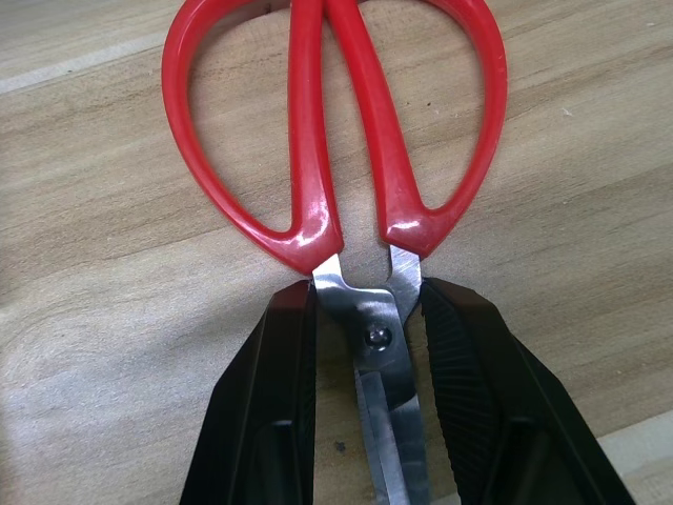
Query: Is pixel column 584, row 29 out past 2.3 inches from the camera?
[1] Yes
[2] No
Result: 1
Query: Is pixel column 89, row 184 out past 7 inches from the camera?
[1] No
[2] Yes
Result: 1
Query: Is pixel column 634, row 86 out past 3 inches from the camera?
[1] Yes
[2] No
Result: 1
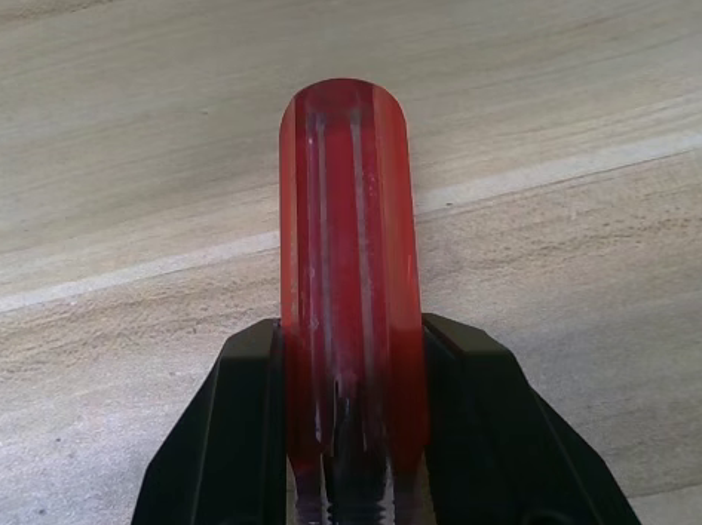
Query: Is pixel column 621, row 8 out past 11 inches from the camera?
[1] Yes
[2] No
Result: 2
Query: Is pixel column 270, row 312 out past 2 inches from the camera?
[1] Yes
[2] No
Result: 1
Query: Is pixel column 690, row 261 out past 3 inches from the camera?
[1] Yes
[2] No
Result: 1
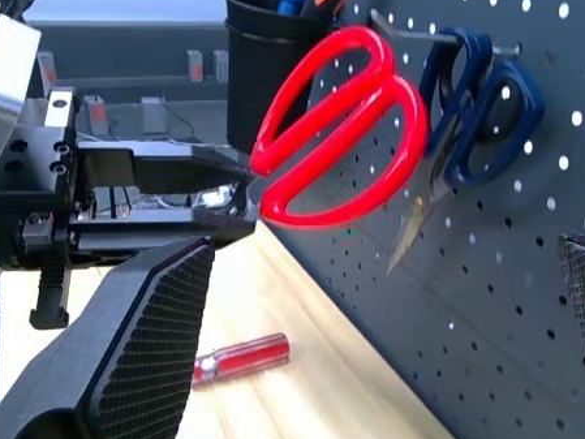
Query: Is pixel column 443, row 394 out past 9 inches from the camera?
[1] Yes
[2] No
Result: 1
Query: Is pixel column 166, row 295 out past 7 inches from the camera?
[1] Yes
[2] No
Result: 2
Query: Is pixel column 21, row 145 out past 4 inches from the camera?
[1] Yes
[2] No
Result: 1
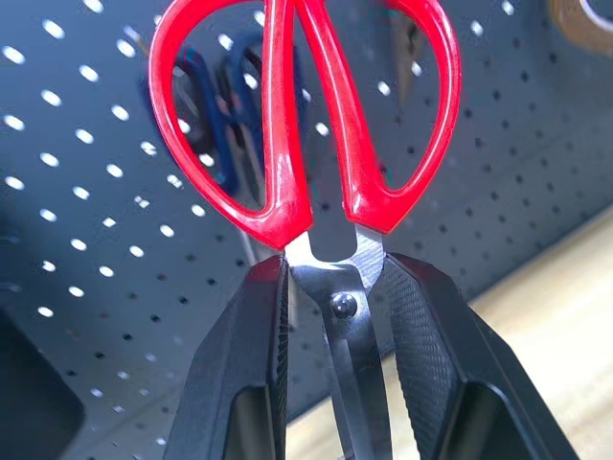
Query: Is pixel column 234, row 319 out past 4 inches from the camera?
[1] No
[2] Yes
Result: 1
Query: Is pixel column 216, row 398 out past 4.5 inches from the camera?
[1] Yes
[2] No
Result: 2
Query: Is pixel column 417, row 180 out past 9 inches from the camera?
[1] Yes
[2] No
Result: 2
